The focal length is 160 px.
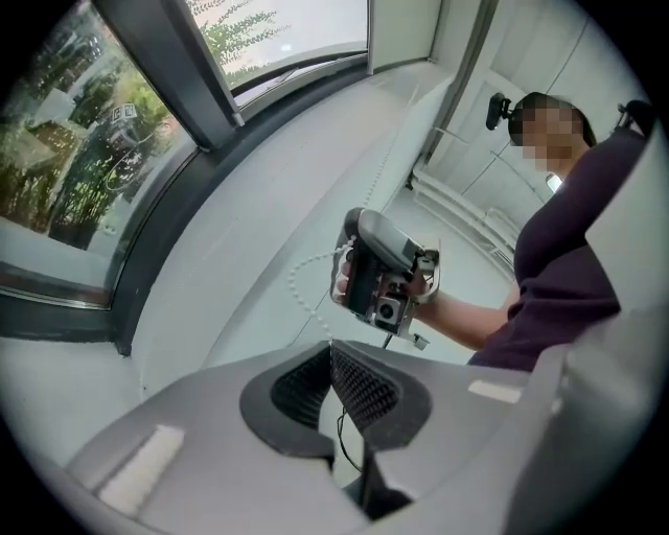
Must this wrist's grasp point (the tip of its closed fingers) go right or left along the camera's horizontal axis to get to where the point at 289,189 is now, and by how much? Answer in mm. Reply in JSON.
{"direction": "left", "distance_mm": 80}

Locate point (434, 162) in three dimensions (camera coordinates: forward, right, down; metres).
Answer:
(1.397, 1.170, -1.155)

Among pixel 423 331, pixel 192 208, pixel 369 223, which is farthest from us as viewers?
pixel 423 331

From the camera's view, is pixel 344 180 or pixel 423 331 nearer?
pixel 344 180

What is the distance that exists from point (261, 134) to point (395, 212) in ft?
6.376

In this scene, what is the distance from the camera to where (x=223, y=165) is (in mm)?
263

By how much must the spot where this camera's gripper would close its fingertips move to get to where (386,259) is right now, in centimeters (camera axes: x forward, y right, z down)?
(3.1, 4.4, -5.8)

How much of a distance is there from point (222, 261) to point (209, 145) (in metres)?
0.279

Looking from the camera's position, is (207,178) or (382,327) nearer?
(382,327)

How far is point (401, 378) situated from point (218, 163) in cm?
42.3

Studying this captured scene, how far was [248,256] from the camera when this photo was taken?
239 millimetres

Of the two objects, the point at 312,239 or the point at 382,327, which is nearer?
the point at 382,327

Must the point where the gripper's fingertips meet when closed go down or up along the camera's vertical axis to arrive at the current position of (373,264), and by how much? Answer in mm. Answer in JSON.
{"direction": "up", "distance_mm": 54}

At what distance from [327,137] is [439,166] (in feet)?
6.874

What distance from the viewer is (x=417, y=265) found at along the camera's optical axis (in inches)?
7.10

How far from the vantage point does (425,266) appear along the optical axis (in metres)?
0.186

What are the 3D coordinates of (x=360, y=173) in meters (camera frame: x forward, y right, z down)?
(0.320, 0.067, -0.204)

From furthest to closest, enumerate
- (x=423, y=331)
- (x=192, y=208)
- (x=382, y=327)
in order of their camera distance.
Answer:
(x=423, y=331)
(x=192, y=208)
(x=382, y=327)

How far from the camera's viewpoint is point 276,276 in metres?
0.280

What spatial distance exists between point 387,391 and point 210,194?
41.7 cm

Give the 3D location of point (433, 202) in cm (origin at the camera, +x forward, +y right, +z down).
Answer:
(180.3, 137.4, -84.0)

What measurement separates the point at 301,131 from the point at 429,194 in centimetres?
191.1

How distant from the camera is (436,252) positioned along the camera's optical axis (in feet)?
0.560

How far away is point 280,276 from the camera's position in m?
0.297

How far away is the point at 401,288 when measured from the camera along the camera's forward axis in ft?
0.619

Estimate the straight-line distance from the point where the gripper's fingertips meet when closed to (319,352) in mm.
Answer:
23

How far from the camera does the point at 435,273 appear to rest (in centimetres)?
16.8
